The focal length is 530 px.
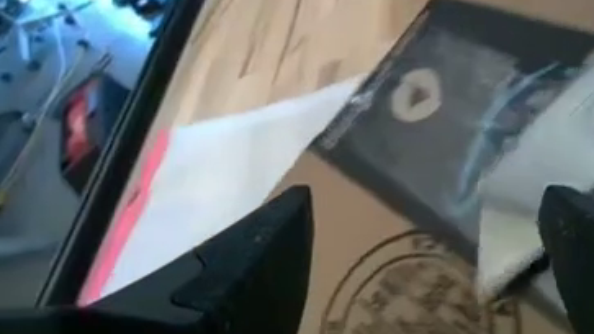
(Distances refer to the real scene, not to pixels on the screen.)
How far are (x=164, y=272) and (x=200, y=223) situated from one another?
29.2 centimetres

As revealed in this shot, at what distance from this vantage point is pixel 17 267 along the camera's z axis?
2.46m

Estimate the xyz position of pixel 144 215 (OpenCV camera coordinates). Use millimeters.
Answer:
(-109, 34, 410)

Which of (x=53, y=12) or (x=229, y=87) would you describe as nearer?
(x=229, y=87)

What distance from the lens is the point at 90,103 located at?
177.4cm

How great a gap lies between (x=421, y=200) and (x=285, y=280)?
64 millimetres

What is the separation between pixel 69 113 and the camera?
1.85 m

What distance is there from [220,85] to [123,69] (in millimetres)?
2585

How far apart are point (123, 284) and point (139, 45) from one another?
270.5cm

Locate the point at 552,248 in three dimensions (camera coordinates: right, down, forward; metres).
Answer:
(0.050, 0.016, 0.099)

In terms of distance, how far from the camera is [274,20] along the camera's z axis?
451 millimetres

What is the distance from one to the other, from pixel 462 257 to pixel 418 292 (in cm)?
1.4

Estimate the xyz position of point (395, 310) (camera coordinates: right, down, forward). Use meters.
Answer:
(0.024, 0.035, 0.131)

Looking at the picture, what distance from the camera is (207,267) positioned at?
0.07 m

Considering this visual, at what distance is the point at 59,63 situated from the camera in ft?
11.61

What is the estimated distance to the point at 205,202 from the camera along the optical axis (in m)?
0.37

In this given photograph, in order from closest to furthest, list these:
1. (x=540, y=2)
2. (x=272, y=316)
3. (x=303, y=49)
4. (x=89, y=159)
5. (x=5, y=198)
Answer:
(x=272, y=316), (x=540, y=2), (x=303, y=49), (x=89, y=159), (x=5, y=198)

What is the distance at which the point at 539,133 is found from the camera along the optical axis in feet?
0.40

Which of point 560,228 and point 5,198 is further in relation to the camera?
point 5,198

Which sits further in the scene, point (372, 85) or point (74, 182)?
point (74, 182)

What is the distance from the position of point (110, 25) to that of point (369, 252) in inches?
138.06

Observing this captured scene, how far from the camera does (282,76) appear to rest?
40.0 cm

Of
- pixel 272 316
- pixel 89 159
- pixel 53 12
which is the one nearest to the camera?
pixel 272 316
